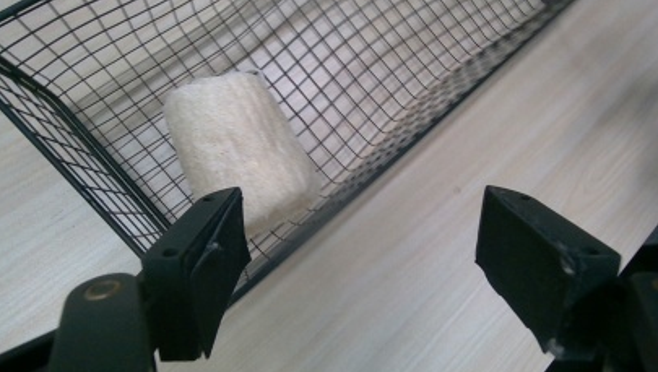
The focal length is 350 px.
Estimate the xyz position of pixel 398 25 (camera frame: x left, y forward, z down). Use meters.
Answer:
(-0.054, 0.271, -0.124)

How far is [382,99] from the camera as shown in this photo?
25.9 cm

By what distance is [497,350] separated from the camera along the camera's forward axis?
0.26m

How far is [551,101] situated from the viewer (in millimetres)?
302

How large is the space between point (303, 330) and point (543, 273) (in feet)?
0.59

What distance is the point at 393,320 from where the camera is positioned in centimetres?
24.1

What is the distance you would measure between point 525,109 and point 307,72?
7.33 inches

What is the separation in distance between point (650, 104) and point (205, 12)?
40.3 centimetres

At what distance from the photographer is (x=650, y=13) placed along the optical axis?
0.35 m

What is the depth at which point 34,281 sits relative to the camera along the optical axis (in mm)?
189

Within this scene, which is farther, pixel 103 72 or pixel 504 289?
pixel 103 72

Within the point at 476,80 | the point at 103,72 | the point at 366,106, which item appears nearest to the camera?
the point at 103,72

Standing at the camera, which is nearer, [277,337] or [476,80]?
[277,337]

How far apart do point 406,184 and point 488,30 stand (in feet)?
0.51

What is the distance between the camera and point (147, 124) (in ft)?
0.70

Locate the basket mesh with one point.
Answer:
[374,65]

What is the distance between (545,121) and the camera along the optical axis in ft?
0.98

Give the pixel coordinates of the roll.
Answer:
[236,155]

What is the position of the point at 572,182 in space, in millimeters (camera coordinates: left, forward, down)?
(-206, 297, -3)
